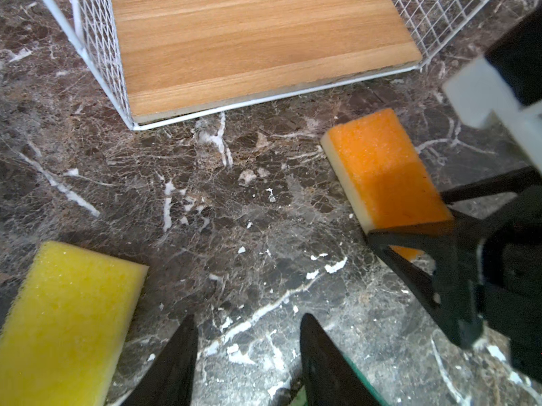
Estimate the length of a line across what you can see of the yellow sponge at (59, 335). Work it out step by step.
Actual size ≈ 7.2 cm
Edge pixels: (6, 318), (118, 355)
Size in pixels = √((118 - 6)² + (355 - 318)²) = 118 px
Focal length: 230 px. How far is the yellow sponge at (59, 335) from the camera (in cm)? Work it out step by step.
Depth = focal length · actual size / size in pixels = 230 · 7.2 / 118 = 14.0 cm
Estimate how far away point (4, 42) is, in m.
0.21
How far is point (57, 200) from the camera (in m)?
0.18
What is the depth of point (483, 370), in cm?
18.1
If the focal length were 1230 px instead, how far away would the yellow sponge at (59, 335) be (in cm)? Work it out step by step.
Depth = focal length · actual size / size in pixels = 1230 · 7.2 / 118 = 75.1 cm
